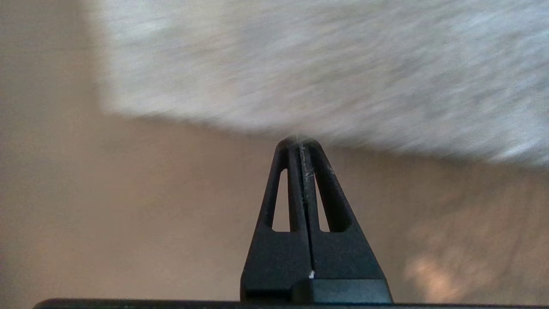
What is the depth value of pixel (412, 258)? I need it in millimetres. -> Approximately 147 millimetres
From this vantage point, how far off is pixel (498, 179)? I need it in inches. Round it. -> Approximately 5 inches
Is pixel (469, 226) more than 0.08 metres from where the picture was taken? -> Yes
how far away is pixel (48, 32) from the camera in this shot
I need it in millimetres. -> Approximately 269 millimetres
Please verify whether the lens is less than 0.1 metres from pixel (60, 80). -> No
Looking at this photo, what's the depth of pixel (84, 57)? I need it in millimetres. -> Approximately 250 millimetres
